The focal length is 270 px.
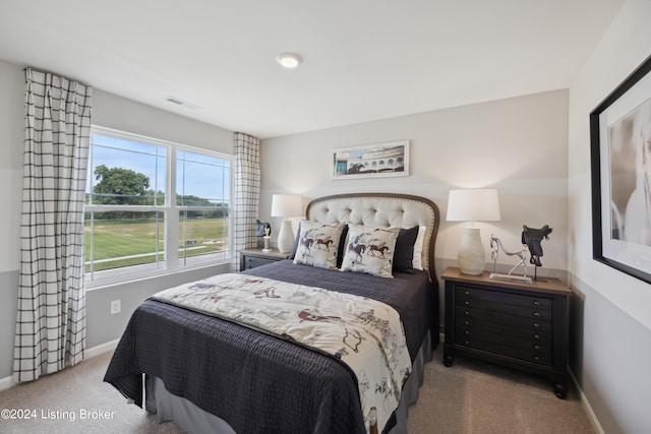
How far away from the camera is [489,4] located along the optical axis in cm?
138

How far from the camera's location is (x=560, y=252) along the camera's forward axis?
7.56ft

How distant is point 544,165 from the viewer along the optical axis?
2354 mm

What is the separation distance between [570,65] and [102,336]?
14.3 feet

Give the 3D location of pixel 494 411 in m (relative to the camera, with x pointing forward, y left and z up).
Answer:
(1.77, -1.09, -1.25)

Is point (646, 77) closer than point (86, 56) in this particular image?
Yes

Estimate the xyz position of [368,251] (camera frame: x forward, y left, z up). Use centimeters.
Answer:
(234, -37, -29)

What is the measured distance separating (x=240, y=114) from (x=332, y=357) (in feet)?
8.99

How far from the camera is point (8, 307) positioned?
2006 mm

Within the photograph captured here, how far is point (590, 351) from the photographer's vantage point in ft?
5.86

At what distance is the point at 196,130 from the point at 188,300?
2353 mm

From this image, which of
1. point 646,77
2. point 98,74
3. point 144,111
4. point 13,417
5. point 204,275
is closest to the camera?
point 646,77

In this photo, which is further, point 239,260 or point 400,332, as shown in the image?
point 239,260

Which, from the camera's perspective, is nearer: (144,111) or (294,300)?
(294,300)

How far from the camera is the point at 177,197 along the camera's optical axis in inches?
124

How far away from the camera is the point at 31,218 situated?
6.61ft

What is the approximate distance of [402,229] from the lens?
2562 mm

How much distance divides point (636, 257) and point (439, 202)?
1.61 meters

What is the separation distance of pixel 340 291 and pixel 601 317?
1.56 m

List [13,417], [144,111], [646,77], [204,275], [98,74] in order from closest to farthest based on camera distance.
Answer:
[646,77]
[13,417]
[98,74]
[144,111]
[204,275]

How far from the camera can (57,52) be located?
1.86 metres

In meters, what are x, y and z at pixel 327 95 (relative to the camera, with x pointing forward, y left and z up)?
(2.50, -0.01, 1.11)

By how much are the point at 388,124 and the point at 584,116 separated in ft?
5.38
